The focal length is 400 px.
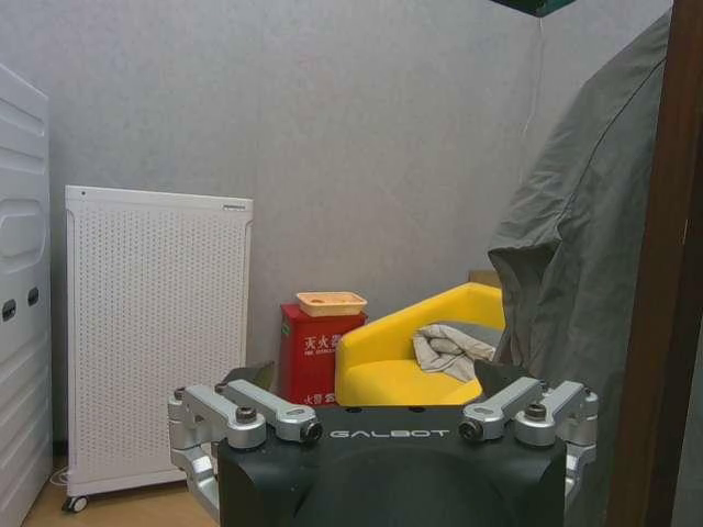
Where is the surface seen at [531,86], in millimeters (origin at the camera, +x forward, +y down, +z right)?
(1965, -864, 933)

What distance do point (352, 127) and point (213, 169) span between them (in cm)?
59.7

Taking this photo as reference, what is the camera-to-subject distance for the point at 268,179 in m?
1.61

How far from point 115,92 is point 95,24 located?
22.0 centimetres

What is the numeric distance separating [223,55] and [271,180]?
19.46 inches

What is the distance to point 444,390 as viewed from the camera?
1445 millimetres

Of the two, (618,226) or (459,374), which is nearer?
(618,226)

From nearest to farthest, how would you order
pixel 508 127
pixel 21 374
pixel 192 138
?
pixel 21 374 → pixel 192 138 → pixel 508 127

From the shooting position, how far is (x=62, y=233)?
53.85 inches

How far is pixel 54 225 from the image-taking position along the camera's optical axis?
4.499 ft

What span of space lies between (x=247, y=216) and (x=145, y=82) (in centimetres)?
62.1

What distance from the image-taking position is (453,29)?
1.80 meters

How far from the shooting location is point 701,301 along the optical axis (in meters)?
0.39

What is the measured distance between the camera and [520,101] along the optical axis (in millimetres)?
1983

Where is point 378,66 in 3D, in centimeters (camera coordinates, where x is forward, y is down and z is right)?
(168.9, -82.5, 14.8)

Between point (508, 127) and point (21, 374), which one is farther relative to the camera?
point (508, 127)

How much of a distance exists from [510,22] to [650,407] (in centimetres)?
203.7

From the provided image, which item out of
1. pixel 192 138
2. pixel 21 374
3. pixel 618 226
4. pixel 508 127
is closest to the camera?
pixel 618 226

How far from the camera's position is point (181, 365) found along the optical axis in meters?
1.31

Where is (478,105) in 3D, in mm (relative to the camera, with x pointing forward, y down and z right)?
(1895, -736, 645)

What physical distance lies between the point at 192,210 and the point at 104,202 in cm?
24.8

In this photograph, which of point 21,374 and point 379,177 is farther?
point 379,177

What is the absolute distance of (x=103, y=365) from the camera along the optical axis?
4.032ft
